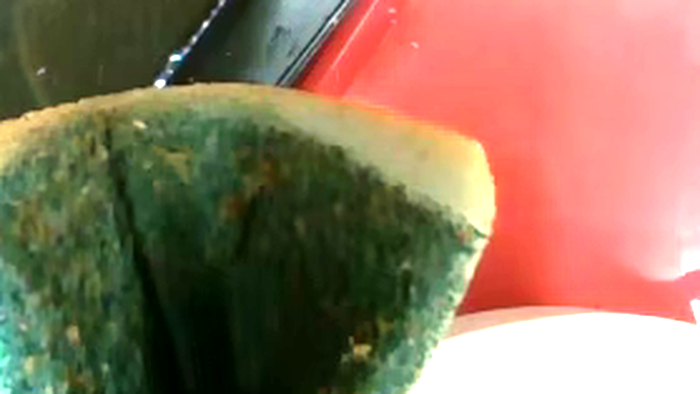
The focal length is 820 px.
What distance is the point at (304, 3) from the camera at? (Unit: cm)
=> 14.9
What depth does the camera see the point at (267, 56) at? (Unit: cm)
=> 14.9
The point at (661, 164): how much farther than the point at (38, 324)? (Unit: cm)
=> 11.9
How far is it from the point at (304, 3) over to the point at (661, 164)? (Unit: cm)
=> 8.5
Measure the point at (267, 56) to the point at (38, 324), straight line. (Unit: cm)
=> 9.3
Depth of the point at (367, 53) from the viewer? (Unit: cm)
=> 15.7
